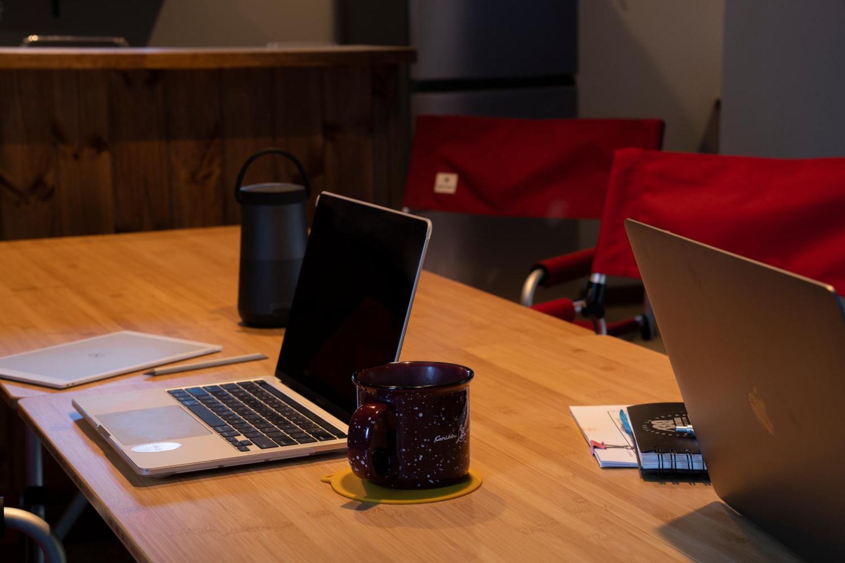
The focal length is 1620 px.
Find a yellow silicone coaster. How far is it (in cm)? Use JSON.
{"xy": [396, 494], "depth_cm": 130.4}
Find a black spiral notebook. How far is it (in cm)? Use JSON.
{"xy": [664, 439], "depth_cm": 137.4}
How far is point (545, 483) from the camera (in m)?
1.329
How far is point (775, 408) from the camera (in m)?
1.102
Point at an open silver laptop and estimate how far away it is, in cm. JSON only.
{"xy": [306, 364], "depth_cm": 156.6}
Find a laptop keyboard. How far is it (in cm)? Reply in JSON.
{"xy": [255, 415], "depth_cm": 148.1}
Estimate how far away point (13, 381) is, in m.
1.654
